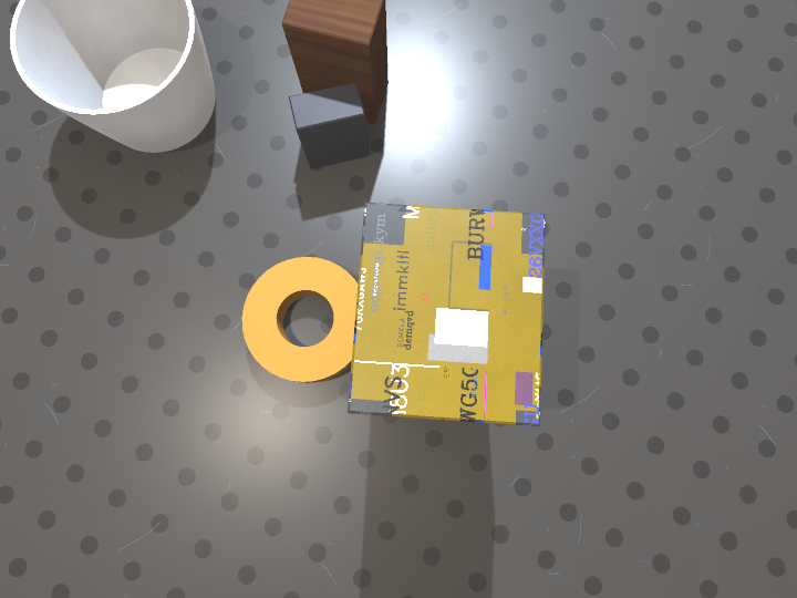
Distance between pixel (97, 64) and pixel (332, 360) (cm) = 23 cm
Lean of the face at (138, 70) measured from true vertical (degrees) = 90°
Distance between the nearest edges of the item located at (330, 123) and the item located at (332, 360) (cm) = 6 cm
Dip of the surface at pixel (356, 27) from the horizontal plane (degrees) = 0°
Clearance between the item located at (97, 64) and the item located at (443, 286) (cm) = 14 cm
